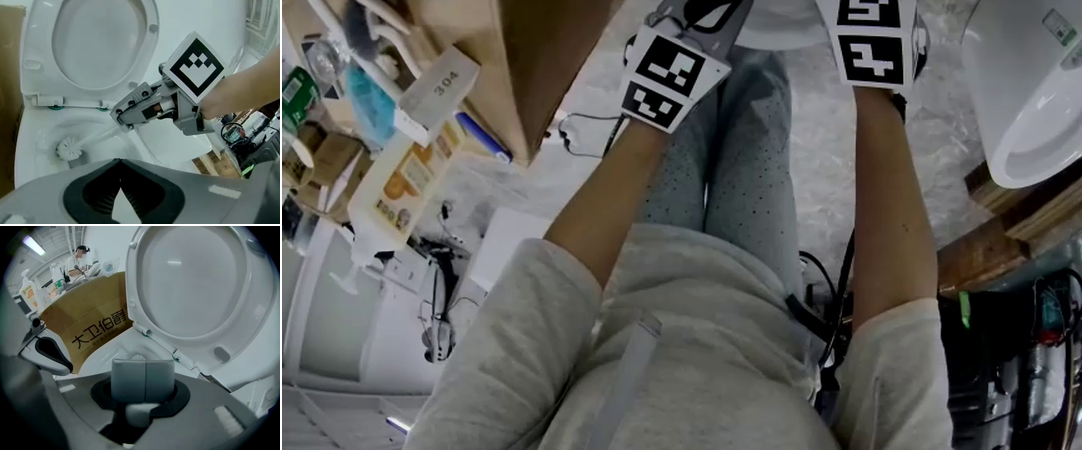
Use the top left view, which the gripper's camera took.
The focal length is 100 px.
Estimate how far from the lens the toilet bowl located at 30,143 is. 5.2 in.
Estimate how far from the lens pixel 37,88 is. 6.3 in.
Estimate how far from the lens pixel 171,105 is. 6.2 in.
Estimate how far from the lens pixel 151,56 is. 12.6 in.
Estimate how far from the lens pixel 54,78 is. 7.0 in.
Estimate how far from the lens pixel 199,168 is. 43.4 in.
